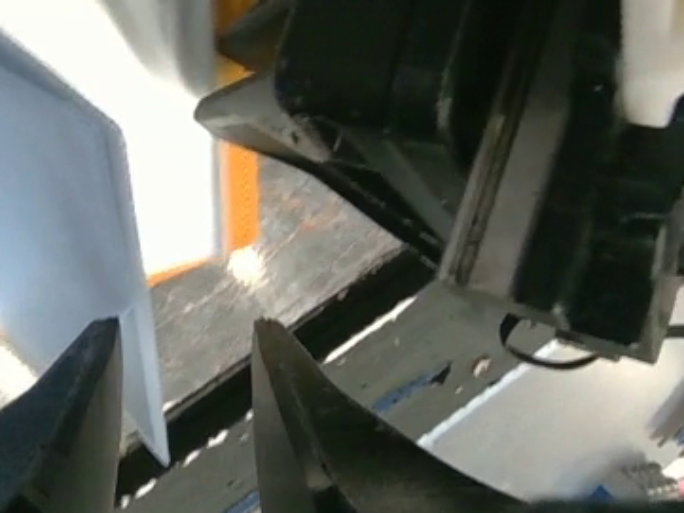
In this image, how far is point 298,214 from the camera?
26.0cm

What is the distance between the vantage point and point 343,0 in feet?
0.239

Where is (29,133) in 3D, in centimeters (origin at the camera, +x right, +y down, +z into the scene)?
(-5.3, -2.1, 13.1)

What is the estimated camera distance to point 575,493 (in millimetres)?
664

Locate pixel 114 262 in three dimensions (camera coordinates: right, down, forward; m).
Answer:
(-0.039, 0.001, 0.138)

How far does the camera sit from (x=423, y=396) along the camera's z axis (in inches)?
15.34

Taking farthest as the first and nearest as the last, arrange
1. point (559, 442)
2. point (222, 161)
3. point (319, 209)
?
point (559, 442) → point (319, 209) → point (222, 161)

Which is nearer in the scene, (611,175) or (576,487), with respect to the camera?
(611,175)

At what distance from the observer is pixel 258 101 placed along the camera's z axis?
14.7 cm

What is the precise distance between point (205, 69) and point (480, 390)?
27.2 centimetres

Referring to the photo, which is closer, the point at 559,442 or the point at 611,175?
the point at 611,175

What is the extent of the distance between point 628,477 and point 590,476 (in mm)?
66

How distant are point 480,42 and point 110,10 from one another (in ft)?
0.400

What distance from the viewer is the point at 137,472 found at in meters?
0.301

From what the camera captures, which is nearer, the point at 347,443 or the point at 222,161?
the point at 347,443

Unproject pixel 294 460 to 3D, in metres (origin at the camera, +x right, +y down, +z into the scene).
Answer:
(-0.005, 0.021, 0.087)

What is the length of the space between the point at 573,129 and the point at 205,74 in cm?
14.4

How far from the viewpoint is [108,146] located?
119 millimetres

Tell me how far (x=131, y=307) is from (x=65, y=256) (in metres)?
0.018

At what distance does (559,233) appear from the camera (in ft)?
0.226

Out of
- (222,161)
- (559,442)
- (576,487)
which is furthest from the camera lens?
(576,487)

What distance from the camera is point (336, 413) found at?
0.098 meters
